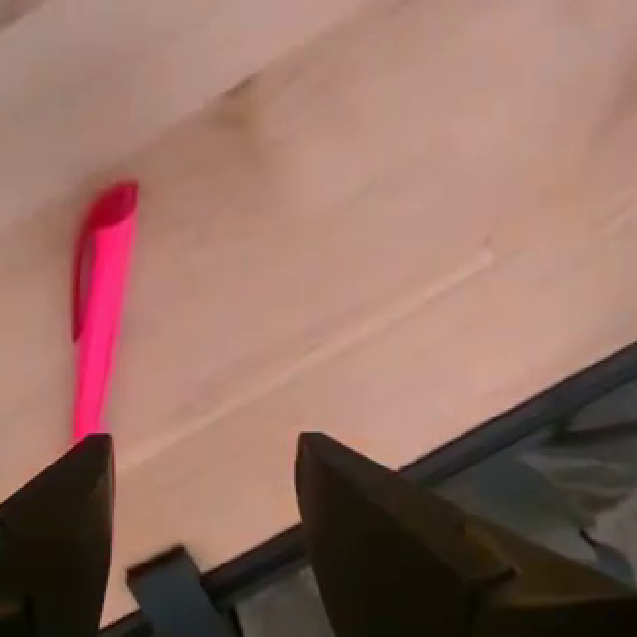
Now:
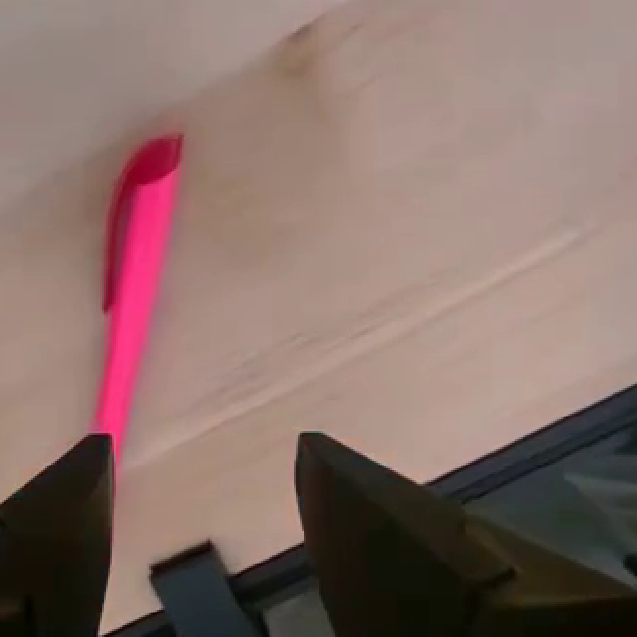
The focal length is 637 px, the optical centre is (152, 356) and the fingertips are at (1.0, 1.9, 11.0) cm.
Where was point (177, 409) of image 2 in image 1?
[144, 426]
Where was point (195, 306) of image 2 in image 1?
[156, 333]
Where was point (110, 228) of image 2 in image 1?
[75, 268]
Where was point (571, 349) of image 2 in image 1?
[500, 354]
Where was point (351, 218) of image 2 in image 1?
[294, 248]
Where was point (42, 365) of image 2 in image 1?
[18, 392]
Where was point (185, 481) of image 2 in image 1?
[155, 490]
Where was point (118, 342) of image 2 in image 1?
[88, 368]
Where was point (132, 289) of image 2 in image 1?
[98, 320]
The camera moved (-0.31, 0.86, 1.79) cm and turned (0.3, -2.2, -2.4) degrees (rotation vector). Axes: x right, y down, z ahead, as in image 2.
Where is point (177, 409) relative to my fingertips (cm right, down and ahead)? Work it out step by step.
Match in image 1: (144, 426)
Lens distortion: small
Corrected for the turn = (144, 426) rotated by (-0.3, 2.2, 2.4) degrees = (165, 430)
Disparity in y = 430 - 409 = 21 px
Pixels from centre = 430 - 356 = 74 px
Depth = (focal length * move down - pixels from centre * move ahead) / disparity = (637 * 0.86 - 74 * 1.79) / 21 = (547.82 - 132.46) / 21 = 415.36 / 21 = 19.8 cm
Right of the camera = (x - centre x) * depth / focal length = (177 - 152) * 19.8 / 637 = 0.8 cm
Down from the camera = (y - centre y) * depth / focal length = (409 - 356) * 19.8 / 637 = 1.6 cm
Offset = (right, down, depth) - fingertips = (0.8, 1.6, 19.8) - (1.0, 1.9, 11.0) = (-0.2, -0.3, 8.8) cm
Would closing now pinch that exact spot? no
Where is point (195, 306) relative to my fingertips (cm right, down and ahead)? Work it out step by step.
Match in image 1: (156, 333)
Lens distortion: small
Corrected for the turn = (156, 333) rotated by (-0.3, 2.2, 2.4) degrees = (181, 337)
Disparity in y = 337 - 306 = 31 px
Pixels from centre = 337 - 356 = -19 px
Depth = (focal length * move down - pixels from centre * move ahead) / disparity = (637 * 0.86 - (-19) * 1.79) / 31 = (547.82 - (-34.01)) / 31 = 581.83 / 31 = 18.8 cm
Right of the camera = (x - centre x) * depth / focal length = (195 - 152) * 18.8 / 637 = 1.3 cm
Down from the camera = (y - centre y) * depth / focal length = (306 - 356) * 18.8 / 637 = -1.5 cm
Offset = (right, down, depth) - fingertips = (1.3, -1.5, 18.8) - (1.0, 1.9, 11.0) = (0.3, -3.4, 7.8) cm
Would closing now pinch that exact spot? no
